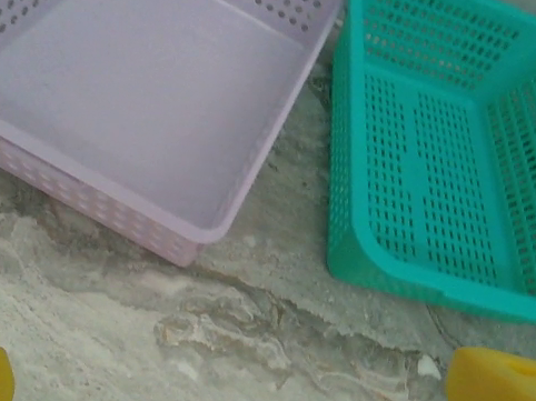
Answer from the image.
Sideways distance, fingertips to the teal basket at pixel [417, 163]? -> right 200 mm
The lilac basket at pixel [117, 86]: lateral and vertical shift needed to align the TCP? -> left 101 mm and up 1 mm
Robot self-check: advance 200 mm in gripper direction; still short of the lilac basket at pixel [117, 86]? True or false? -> true
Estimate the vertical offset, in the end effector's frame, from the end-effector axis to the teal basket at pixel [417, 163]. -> down 83 mm
